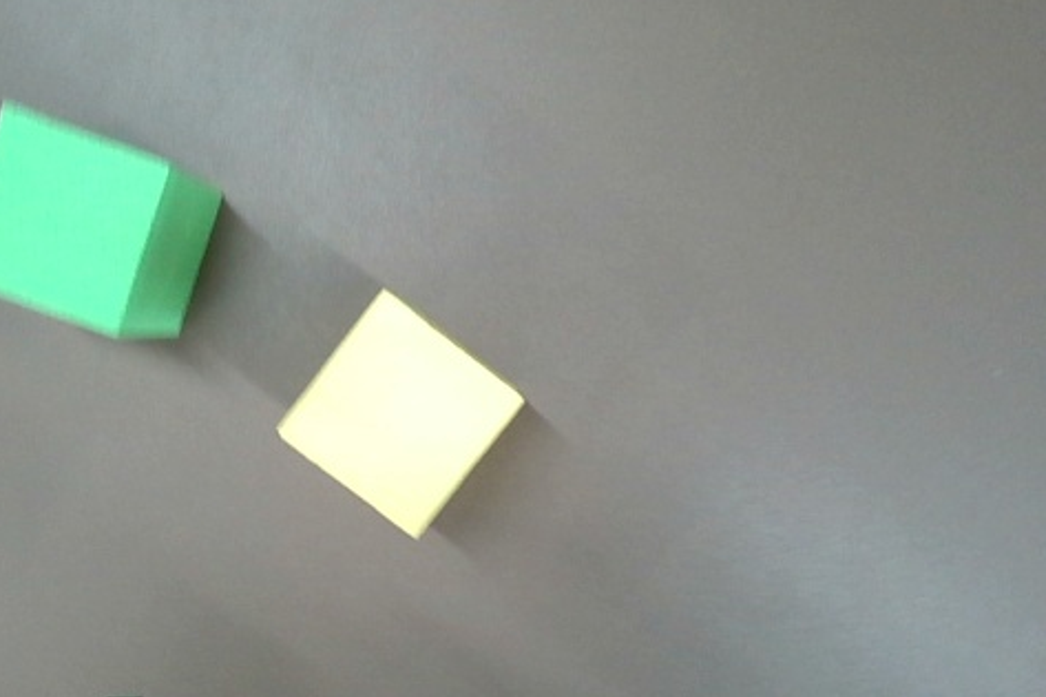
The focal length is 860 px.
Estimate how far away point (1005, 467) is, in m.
0.35
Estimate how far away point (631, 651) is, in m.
0.36
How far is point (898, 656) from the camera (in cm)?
36.2
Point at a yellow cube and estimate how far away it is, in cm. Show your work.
Pixel: (399, 412)
Edge pixels: (328, 360), (471, 471)
Apparent size = √((471 - 328)² + (471 - 360)²) = 181 px
Physical size ≈ 6.2 cm
Depth = focal length · physical size / apparent size = 860 · 6.2 / 181 = 29.5 cm
